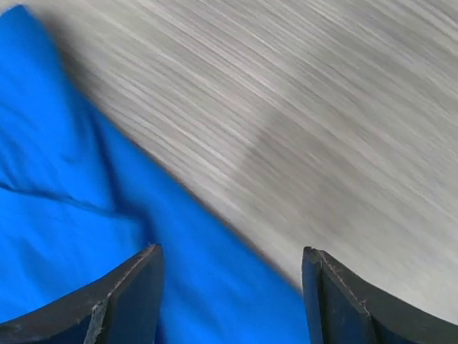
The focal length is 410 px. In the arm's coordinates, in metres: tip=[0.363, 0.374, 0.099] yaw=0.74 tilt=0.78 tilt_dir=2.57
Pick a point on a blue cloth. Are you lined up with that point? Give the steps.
Blue cloth: at (34, 197)
Spot straight below the gripper: (270, 224)
Error right in the picture ≈ -0.140 m
Error up in the picture ≈ 0.011 m
Picture right, in the arm's axes = (cos(yaw), sin(yaw)) = (cos(0.74), sin(0.74)) = (0.738, 0.674)
Picture up, in the arm's axes = (-sin(yaw), cos(yaw)) = (-0.674, 0.738)
Move = error right · picture right + error up · picture up = -0.140 · (0.738, 0.674) + 0.011 · (-0.674, 0.738) = (-0.111, -0.086) m
Goal = tip + move = (0.363, 0.374) + (-0.111, -0.086) = (0.252, 0.288) m
Length of the move = √((-0.111)² + (-0.086)²) = 0.140 m
Lined up (within 0.02 m)? 0.140 ≥ 0.02, so no
